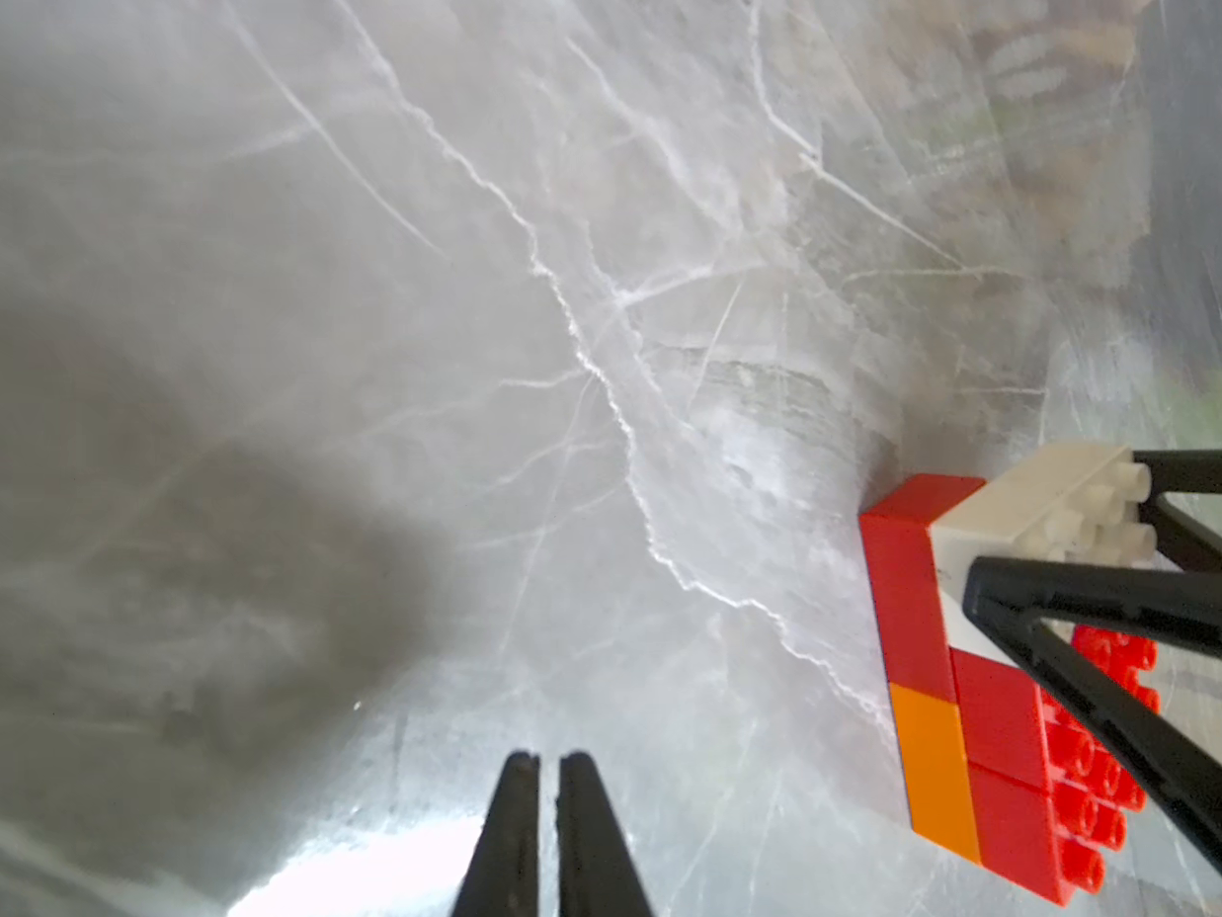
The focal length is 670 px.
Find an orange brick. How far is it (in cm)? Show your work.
Position in the image: (922, 716)
Edges: (923, 693), (949, 849)
Size in pixels = √((949 - 923)² + (849 - 693)²) = 158 px
Real size ≈ 4.7 cm
Depth = focal length · real size / size in pixels = 670 · 4.7 / 158 = 19.9 cm
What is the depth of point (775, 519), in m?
0.165
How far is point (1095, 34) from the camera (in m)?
0.278
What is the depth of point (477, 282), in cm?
12.0
